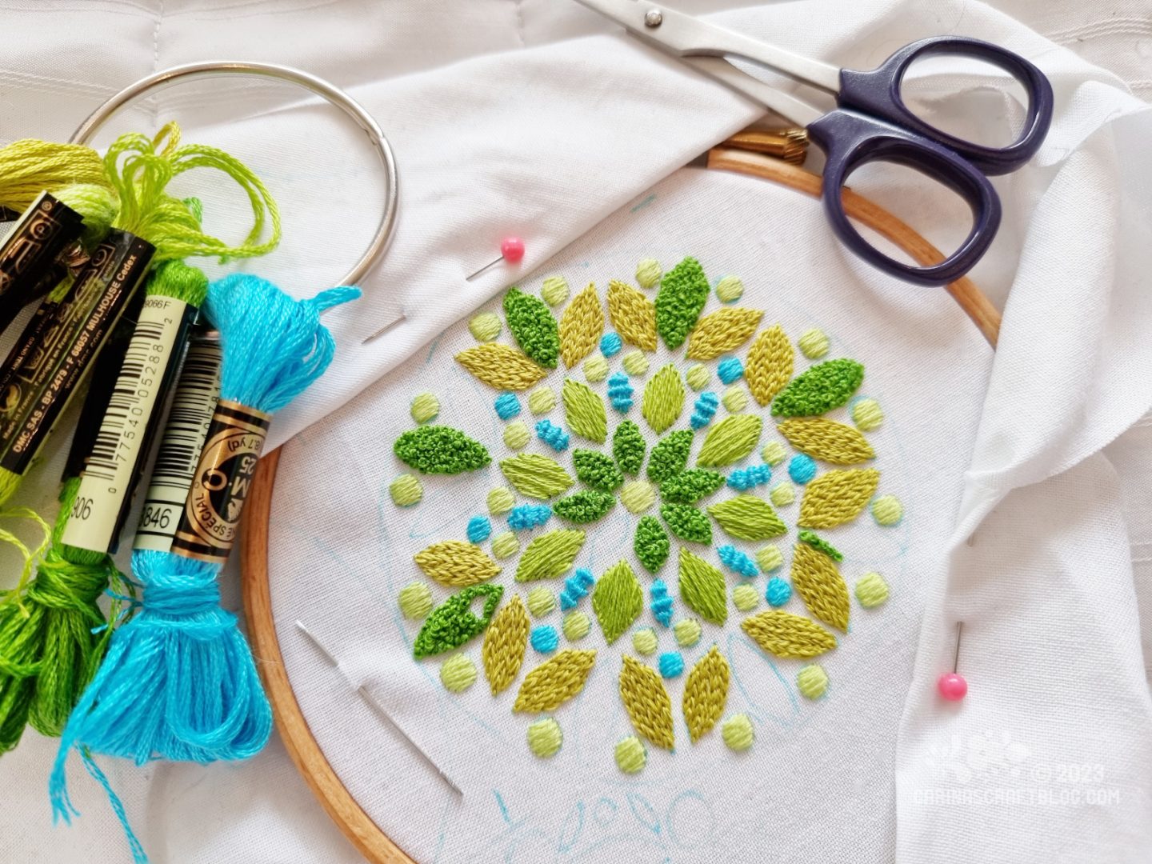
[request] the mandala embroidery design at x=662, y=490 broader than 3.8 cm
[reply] yes
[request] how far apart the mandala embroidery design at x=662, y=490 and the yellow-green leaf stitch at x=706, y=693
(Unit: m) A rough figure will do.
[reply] 0.03 m
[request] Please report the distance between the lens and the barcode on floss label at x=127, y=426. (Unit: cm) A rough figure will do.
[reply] 19 cm
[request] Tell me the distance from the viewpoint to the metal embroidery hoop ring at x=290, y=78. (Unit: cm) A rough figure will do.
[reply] 21 cm
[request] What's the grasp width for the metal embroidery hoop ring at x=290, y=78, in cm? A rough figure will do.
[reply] 5 cm
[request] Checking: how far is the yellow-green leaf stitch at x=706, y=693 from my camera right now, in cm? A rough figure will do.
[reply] 20 cm
